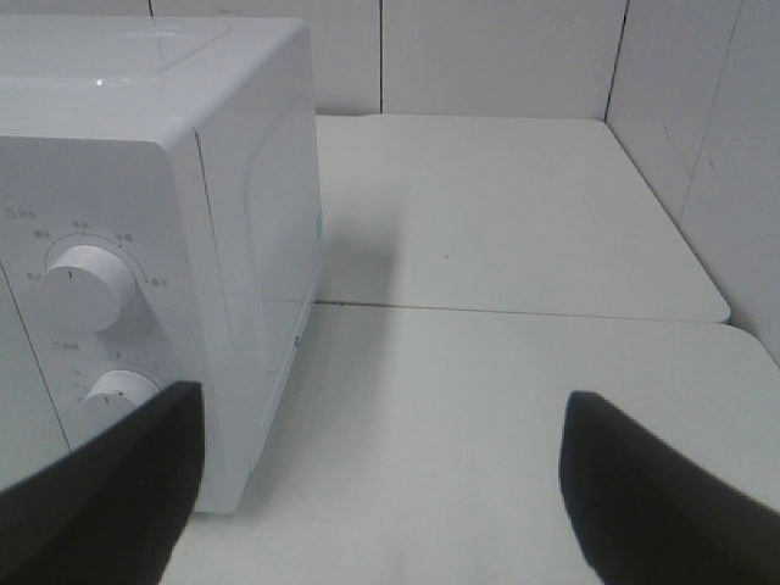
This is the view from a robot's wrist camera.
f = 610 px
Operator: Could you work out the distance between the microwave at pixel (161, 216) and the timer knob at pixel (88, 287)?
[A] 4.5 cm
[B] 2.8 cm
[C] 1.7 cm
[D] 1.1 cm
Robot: A
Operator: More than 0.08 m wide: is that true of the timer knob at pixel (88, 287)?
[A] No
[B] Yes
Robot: A
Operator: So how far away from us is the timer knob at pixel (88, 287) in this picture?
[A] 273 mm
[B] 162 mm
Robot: A
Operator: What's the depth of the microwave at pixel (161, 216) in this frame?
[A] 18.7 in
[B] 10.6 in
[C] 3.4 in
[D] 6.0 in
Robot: B
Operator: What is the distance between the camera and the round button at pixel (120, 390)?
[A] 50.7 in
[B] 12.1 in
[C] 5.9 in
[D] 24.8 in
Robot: B
